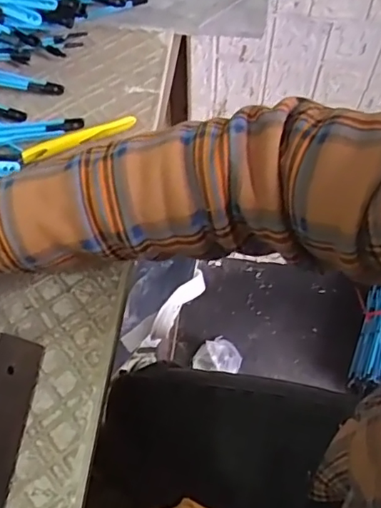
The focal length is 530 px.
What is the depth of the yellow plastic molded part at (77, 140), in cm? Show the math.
Endpoints: (20, 157), (136, 119)
Physical span: about 11.2 cm
Span in the image = sqrt((136 - 20)^2 + (157 - 119)^2) = 122 px
Distance = focal length * physical span / span in the image = 530 * 11.2 / 122 = 48.7 cm
